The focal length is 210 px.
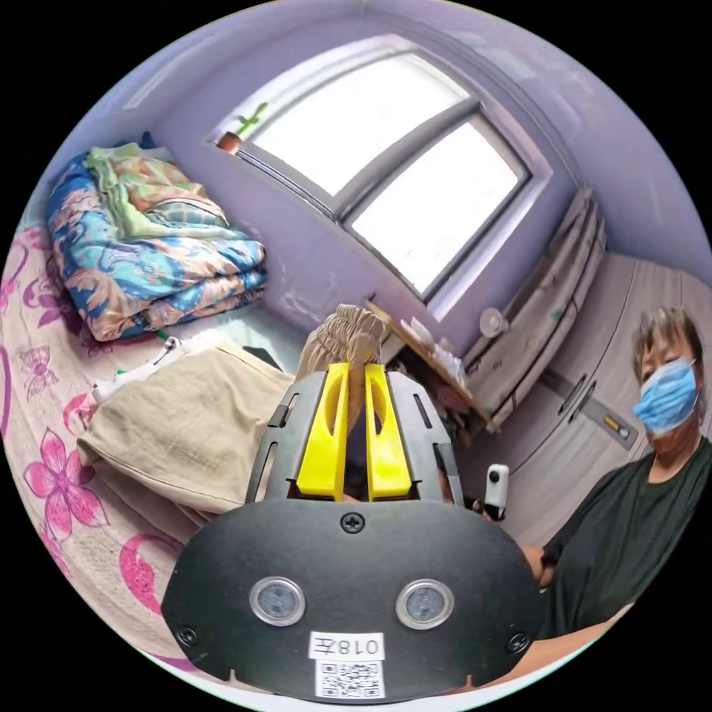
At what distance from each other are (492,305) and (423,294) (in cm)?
42.1

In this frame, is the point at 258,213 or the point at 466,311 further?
the point at 466,311

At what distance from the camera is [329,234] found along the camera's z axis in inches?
32.67

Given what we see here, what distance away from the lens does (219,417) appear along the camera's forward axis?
36.7cm

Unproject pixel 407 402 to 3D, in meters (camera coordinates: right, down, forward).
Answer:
(0.022, 0.018, 0.093)

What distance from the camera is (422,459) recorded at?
0.225ft

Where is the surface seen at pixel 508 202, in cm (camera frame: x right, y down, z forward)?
(99.5, -105.9, 91.5)

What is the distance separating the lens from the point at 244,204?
26.91 inches

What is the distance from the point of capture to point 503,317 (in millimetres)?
1020

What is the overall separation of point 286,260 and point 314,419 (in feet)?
3.145

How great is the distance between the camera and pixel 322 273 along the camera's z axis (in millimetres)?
908

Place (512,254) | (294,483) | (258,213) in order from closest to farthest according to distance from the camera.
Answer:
1. (294,483)
2. (258,213)
3. (512,254)

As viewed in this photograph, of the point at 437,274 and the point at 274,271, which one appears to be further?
the point at 437,274

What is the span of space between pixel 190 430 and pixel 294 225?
2.873 feet

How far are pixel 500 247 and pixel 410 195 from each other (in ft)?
1.900

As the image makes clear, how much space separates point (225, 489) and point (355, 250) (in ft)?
3.206

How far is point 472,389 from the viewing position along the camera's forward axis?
3.589 feet

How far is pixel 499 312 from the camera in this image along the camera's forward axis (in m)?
1.007

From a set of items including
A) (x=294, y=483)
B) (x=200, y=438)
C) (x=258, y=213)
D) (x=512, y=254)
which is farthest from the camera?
(x=512, y=254)

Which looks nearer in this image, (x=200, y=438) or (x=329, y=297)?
(x=200, y=438)

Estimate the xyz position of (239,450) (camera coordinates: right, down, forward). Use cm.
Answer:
(-22.9, 17.0, 34.6)

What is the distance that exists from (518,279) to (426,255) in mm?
588

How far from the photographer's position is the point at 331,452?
7.2cm
